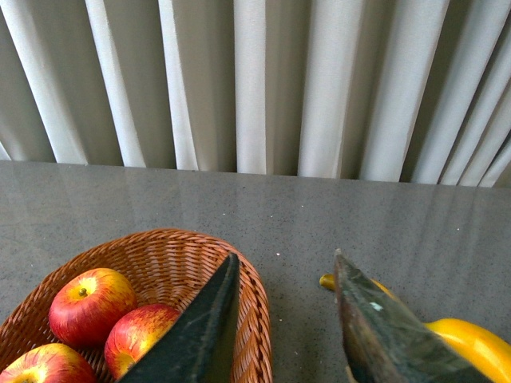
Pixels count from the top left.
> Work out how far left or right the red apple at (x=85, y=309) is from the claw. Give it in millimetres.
It comes to 162 millimetres left.
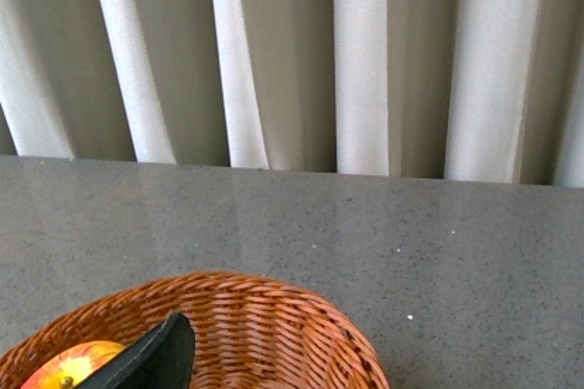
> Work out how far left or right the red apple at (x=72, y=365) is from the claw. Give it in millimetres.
It comes to 175 millimetres left.
